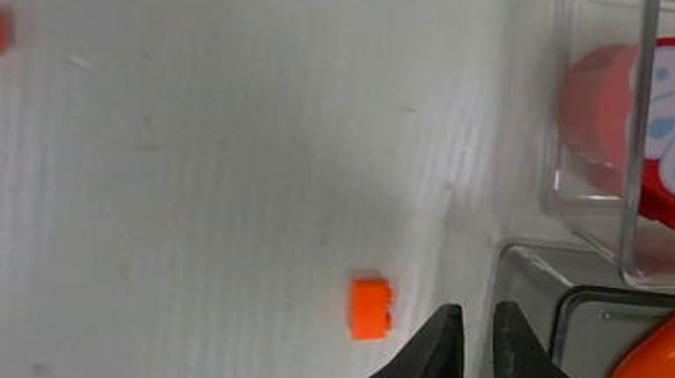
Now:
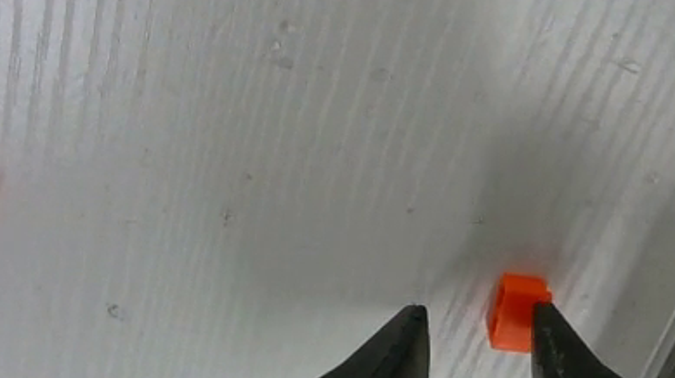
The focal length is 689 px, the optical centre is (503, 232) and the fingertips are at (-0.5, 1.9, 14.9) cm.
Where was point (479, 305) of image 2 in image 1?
[335, 306]
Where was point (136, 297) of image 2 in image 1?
[56, 354]
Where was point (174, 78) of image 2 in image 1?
[68, 172]
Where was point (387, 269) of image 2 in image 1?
[258, 291]
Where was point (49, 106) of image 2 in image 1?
out of view
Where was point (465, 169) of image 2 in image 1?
[304, 203]
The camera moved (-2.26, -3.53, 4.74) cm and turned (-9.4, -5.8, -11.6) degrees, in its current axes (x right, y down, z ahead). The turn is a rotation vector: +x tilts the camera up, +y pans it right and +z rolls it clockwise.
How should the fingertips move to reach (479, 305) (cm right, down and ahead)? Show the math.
Match in image 1: (335, 306)
Lens distortion: small
With the camera's turn undone = (335, 306) rotated by (9.4, 5.8, 11.6) degrees = (407, 165)
Shift in y = 165 − 305 = -140 px
Pixels from centre = 165 − 232 = -67 px
Depth = (focal length × move down − pixels from centre × move ahead) / shift = (689 × (-3.53) − (-67) × 4.74) / (-140) = (-2432.17 − (-317.58)) / (-140) = -2114.59 / (-140) = 15.1 cm
Right of the camera = (x − centre x) × depth / focal length = (479 − 503) × 15.1 / 689 = -0.5 cm
Down from the camera = (y − centre y) × depth / focal length = (305 − 232) × 15.1 / 689 = 1.6 cm
Offset = (right, down, depth) − fingertips = (-0.5, 1.6, 15.1) − (-0.5, 1.9, 14.9) = (0.0, -0.3, 0.2) cm
Would closing now pinch that exact spot? yes
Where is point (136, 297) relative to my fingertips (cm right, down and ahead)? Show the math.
Match in image 1: (56, 354)
Lens distortion: small
With the camera's turn undone = (56, 354) rotated by (9.4, 5.8, 11.6) degrees = (148, 157)
Shift in y = 157 − 297 = -140 px
Pixels from centre = 157 − 232 = -75 px
Depth = (focal length × move down − pixels from centre × move ahead) / shift = (689 × (-3.53) − (-75) × 4.74) / (-140) = (-2432.17 − (-355.5)) / (-140) = -2076.67 / (-140) = 14.8 cm
Right of the camera = (x − centre x) × depth / focal length = (136 − 503) × 14.8 / 689 = -7.9 cm
Down from the camera = (y − centre y) × depth / focal length = (297 − 232) × 14.8 / 689 = 1.4 cm
Offset = (right, down, depth) − fingertips = (-7.9, 1.4, 14.8) − (-0.5, 1.9, 14.9) = (-7.4, -0.5, -0.1) cm
Would closing now pinch that exact spot? no
